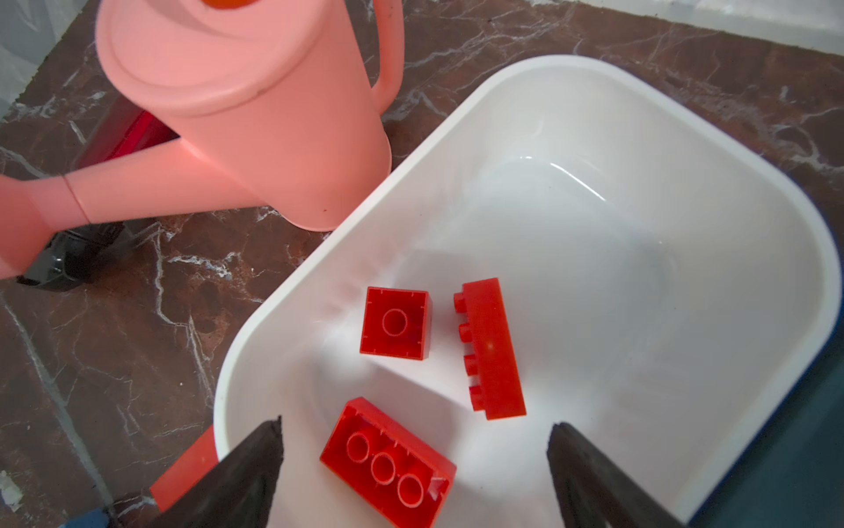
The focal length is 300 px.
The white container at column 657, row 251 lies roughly 176 mm from the fingertips.
